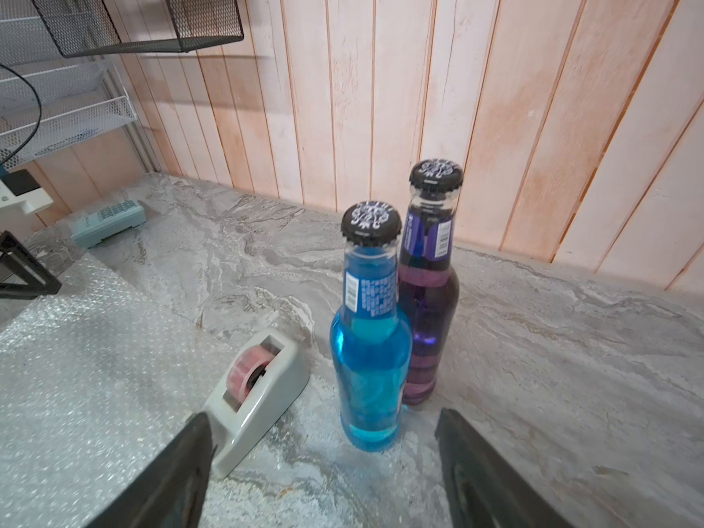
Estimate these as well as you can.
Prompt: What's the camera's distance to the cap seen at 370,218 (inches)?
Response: 5.3 inches

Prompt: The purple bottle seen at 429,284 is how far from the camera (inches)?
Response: 7.6 inches

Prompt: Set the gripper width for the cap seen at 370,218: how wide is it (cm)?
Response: 2.7 centimetres

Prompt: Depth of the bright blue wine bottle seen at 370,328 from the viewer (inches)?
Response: 6.3 inches

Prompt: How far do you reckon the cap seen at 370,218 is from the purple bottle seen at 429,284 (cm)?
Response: 8.2 centimetres

